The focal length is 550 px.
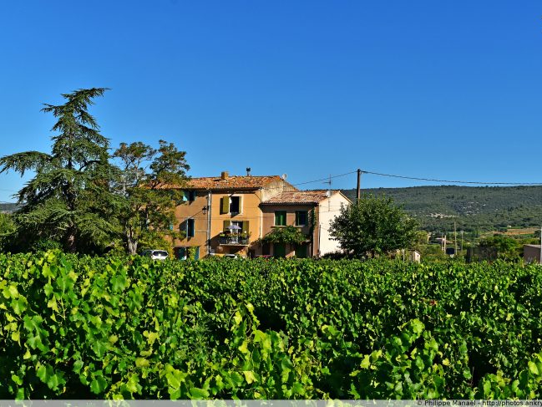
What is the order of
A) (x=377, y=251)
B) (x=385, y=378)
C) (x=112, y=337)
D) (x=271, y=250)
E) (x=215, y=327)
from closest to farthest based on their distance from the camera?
(x=385, y=378) → (x=112, y=337) → (x=215, y=327) → (x=377, y=251) → (x=271, y=250)

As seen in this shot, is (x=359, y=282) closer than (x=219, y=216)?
Yes

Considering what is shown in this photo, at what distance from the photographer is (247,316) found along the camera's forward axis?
5392 millimetres

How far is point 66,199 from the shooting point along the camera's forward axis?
100.0 feet

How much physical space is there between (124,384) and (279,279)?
25.1ft

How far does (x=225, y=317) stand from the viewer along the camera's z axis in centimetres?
887

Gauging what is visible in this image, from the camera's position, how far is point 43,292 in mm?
5028

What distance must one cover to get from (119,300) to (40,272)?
810 mm

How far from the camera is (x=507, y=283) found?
11.3 m

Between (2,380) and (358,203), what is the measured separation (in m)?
30.4

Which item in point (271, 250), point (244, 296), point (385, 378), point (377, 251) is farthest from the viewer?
point (271, 250)

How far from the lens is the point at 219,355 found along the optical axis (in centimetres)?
544

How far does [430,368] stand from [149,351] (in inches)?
97.2

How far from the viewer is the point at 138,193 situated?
3496cm

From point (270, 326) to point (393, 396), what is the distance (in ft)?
24.0

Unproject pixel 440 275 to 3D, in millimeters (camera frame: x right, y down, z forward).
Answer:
(3900, 1653, 12692)

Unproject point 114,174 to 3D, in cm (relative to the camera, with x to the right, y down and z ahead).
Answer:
(-908, -170, 3184)

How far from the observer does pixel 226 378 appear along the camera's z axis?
3684 millimetres

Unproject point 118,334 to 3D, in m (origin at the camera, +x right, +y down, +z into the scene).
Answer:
(-1.45, 1.24, 5.18)

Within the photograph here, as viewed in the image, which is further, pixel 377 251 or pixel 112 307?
pixel 377 251

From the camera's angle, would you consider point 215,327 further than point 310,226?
No

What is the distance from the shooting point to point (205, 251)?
1651 inches

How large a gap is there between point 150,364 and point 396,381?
6.93ft
